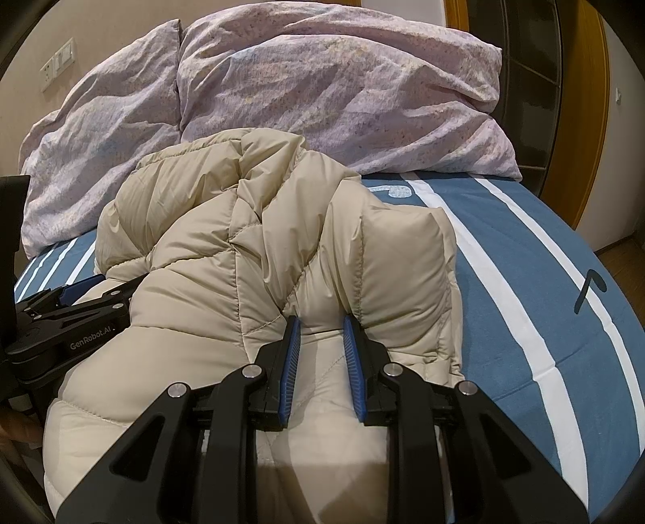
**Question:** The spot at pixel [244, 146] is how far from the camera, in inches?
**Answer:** 5.2in.

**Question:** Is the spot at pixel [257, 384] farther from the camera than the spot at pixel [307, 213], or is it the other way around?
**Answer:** The spot at pixel [307, 213] sits farther back.

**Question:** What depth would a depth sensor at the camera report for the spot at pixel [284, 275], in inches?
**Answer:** 4.6in, roughly.

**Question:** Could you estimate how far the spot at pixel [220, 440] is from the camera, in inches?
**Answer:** 1.8in from the camera.

